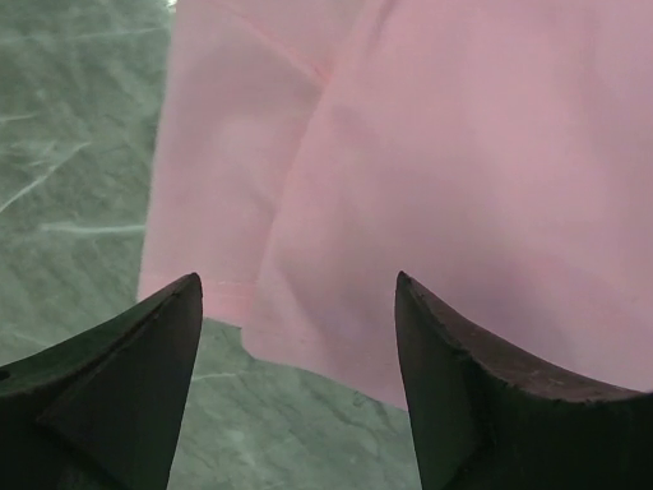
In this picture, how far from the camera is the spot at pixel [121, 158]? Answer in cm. 20 cm
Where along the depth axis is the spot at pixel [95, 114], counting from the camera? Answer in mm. 199 mm
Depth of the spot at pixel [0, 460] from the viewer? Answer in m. 0.06 m
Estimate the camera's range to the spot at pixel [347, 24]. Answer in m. 0.18 m
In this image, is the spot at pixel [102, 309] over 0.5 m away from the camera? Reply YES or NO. NO
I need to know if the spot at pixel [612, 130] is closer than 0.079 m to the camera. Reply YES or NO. NO
